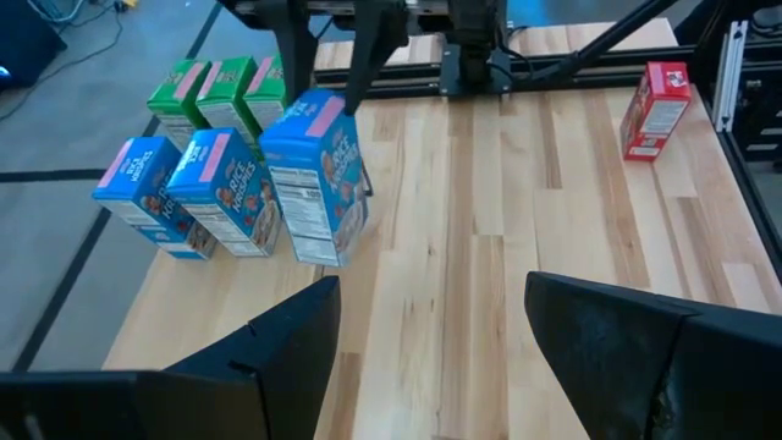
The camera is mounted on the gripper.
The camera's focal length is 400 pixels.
Input: In 3D, how far are the fingertips from the blue cereal box near x=310, y=141? A rough figure will do. Reply in plain English.
Output: Roughly 17 centimeters.
Input: The gripper must shift which way to line up with the green cereal box near x=264, y=97, left or right? Reply in plain English.
Output: Left, that's it.
Input: What's the forward offset of the green cereal box near x=264, y=97 from the fingertips along the tool axis? A rough figure will do. Reply in plain English.
Output: 30 centimeters forward.
Input: I'd like to know the vertical offset, gripper frame, from my fingers' line to the green cereal box near x=264, y=97. A rough figure will do. Reply in plain English.
Output: A correction of 4 centimeters up.
